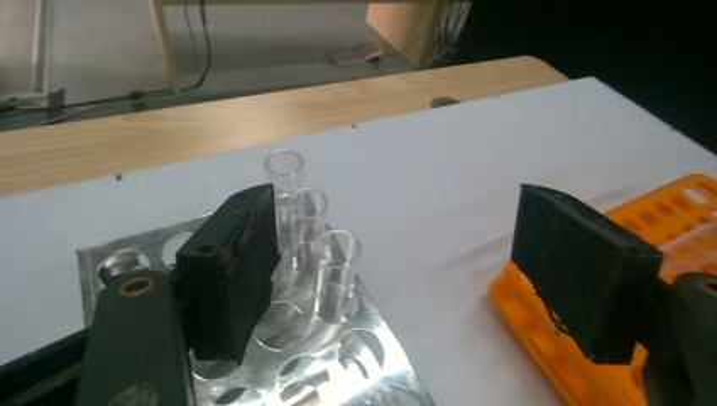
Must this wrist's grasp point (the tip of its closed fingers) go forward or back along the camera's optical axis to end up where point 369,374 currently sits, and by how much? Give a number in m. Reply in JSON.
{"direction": "forward", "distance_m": 0.020}

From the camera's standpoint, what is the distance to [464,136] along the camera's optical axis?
14.74 inches

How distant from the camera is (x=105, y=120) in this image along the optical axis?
1.091ft

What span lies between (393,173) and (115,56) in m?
1.82

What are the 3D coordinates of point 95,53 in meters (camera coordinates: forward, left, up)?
(1.621, 1.166, 0.666)

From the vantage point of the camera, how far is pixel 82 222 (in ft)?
0.78

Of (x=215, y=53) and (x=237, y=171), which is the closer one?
(x=237, y=171)

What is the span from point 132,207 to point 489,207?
273 millimetres

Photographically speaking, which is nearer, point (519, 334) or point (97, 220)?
point (519, 334)

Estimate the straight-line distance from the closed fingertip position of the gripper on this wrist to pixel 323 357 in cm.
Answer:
5.9

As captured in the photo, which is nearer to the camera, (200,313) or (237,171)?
(200,313)

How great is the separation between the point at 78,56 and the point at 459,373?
200.5 cm

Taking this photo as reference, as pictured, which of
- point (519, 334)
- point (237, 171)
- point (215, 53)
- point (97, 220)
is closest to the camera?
point (519, 334)

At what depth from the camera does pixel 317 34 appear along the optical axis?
6.671 feet

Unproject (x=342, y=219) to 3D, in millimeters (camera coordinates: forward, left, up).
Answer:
(275, 11, -13)

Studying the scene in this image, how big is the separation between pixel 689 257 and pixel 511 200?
0.12 metres

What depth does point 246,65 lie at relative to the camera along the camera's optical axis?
169.6 cm

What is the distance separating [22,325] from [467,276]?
0.26 metres

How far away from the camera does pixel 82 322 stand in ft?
0.64

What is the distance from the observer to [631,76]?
103.8 centimetres

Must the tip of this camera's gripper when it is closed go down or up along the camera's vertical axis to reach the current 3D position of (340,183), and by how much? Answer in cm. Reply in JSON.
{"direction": "up", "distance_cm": 2.2}

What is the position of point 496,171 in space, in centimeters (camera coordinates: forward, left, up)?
(34.3, -13.1, 2.9)

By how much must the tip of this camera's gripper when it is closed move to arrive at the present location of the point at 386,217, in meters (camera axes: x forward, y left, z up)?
(0.170, -0.012, -0.005)

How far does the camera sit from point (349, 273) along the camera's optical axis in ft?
0.52

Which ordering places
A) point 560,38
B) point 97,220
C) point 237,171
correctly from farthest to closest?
1. point 560,38
2. point 237,171
3. point 97,220

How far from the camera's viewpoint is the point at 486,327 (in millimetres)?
233

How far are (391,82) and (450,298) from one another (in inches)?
12.25
